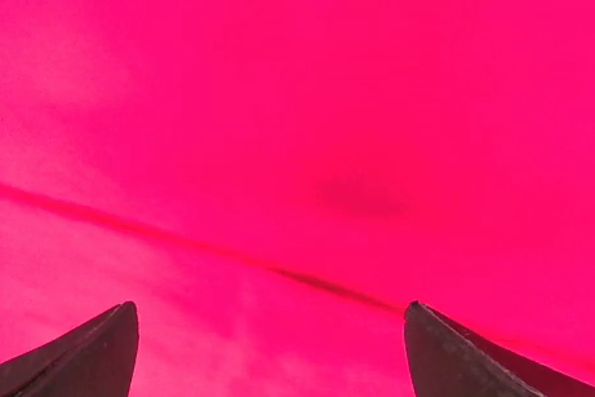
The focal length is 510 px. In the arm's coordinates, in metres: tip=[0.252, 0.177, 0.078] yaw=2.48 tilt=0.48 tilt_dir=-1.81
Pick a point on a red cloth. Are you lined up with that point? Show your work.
Red cloth: pixel (274, 140)
Spot straight below the gripper: (304, 233)
Gap right in the picture: about -0.012 m
Gap up in the picture: about 0.038 m
Picture right, in the arm's axes = (cos(yaw), sin(yaw)) = (cos(2.48), sin(2.48)) = (-0.789, 0.614)
Picture up, in the arm's axes = (-sin(yaw), cos(yaw)) = (-0.614, -0.789)
Move = gap right * picture right + gap up * picture up = -0.012 * (-0.789, 0.614) + 0.038 * (-0.614, -0.789) = (-0.014, -0.037) m
Goal = tip + move = (0.252, 0.177) + (-0.014, -0.037) = (0.238, 0.140) m
Distance to move = sqrt((-0.014)^2 + (-0.037)^2) = 0.040 m
Lined up (within 0.02 m)? 0.040 >= 0.02, so no
